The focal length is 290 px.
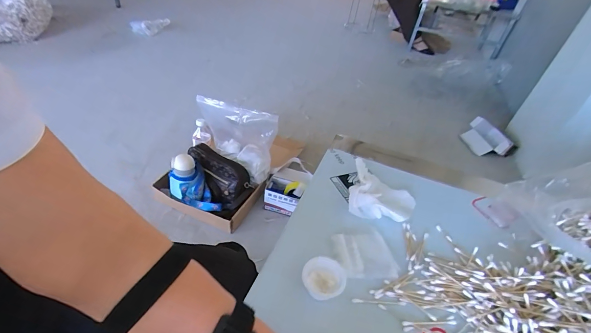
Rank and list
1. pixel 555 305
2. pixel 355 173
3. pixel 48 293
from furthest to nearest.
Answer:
pixel 355 173 > pixel 555 305 > pixel 48 293

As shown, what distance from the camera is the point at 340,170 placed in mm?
577

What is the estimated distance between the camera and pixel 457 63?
7.375ft

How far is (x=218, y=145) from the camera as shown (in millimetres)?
1061

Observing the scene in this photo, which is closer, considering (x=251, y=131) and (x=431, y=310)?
(x=431, y=310)

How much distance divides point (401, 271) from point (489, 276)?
0.116 metres

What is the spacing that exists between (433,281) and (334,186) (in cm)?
22.0

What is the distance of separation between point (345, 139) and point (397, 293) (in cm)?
36.3

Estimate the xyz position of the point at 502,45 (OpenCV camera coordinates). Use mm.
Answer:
(1632, -954, 2311)

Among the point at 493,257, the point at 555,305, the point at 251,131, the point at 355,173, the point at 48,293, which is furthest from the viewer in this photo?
the point at 251,131

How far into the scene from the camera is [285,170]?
1.138 m

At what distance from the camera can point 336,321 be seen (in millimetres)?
363

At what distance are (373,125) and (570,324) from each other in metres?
1.762

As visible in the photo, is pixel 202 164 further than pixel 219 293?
Yes

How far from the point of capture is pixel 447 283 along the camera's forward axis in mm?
399

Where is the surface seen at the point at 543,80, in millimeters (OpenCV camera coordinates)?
(1298, -448, 1532)

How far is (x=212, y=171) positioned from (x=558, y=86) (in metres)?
1.641

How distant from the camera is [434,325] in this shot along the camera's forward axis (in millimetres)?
362

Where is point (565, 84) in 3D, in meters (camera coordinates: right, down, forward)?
(1.237, -0.373, 1.341)

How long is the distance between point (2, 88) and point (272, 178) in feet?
3.016

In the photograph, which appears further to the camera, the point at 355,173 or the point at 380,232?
the point at 355,173

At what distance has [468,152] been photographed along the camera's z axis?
1571 mm

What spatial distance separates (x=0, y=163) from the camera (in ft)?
0.555
